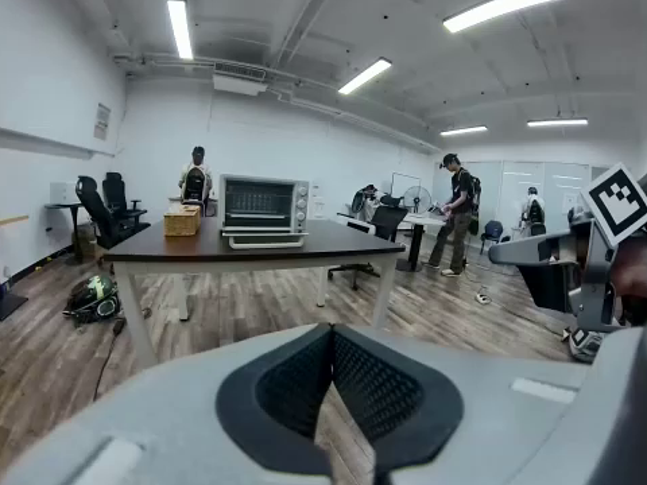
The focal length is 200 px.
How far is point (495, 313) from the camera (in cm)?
165.7
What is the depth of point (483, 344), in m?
1.222
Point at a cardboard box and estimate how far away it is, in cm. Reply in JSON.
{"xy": [182, 220], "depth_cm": 74.2}
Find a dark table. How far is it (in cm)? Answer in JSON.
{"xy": [306, 249], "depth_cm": 76.5}
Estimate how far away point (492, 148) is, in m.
4.643
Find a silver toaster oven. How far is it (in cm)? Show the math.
Position in the image: (264, 205)
Edge pixels: (223, 212), (306, 212)
Size in pixels = 306 − 223 = 83 px
Actual size ≈ 39.2 cm
Distance = focal length × actual size / size in pixels = 200 × 39.2 / 83 = 94.5 cm
